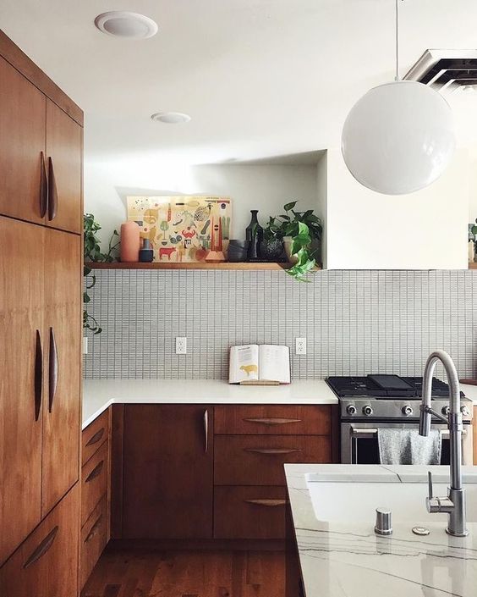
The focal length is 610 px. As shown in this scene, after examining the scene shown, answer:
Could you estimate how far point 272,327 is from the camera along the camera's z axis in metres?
4.05

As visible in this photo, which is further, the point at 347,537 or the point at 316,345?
the point at 316,345

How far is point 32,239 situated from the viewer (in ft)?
5.96

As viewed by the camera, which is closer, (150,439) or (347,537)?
(347,537)

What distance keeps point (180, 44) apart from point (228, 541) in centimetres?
267

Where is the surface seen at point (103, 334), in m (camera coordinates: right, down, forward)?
(-0.89, 0.24, 4.04)

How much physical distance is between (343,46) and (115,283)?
7.89 ft

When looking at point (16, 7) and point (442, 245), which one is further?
point (442, 245)

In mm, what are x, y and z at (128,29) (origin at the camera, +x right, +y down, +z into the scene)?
(-340, -836, 1907)

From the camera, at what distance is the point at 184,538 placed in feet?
11.4

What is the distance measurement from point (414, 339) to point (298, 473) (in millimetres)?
2335

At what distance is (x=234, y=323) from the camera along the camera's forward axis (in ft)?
13.3

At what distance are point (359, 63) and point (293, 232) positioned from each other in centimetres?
157

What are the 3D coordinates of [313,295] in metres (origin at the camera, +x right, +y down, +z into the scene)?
(0.49, -0.02, 4.04)

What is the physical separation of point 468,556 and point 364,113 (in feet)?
3.34

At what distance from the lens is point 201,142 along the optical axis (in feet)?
11.3

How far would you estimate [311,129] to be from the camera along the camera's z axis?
3164 mm

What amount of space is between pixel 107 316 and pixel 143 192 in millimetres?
846

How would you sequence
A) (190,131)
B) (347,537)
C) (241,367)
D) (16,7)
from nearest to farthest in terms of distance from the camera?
(347,537), (16,7), (190,131), (241,367)

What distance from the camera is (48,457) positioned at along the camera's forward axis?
1989 mm

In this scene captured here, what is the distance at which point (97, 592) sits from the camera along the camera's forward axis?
3.05m

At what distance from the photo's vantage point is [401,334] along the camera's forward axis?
403 cm

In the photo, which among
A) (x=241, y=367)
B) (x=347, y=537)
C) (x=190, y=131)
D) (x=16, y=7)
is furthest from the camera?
(x=241, y=367)
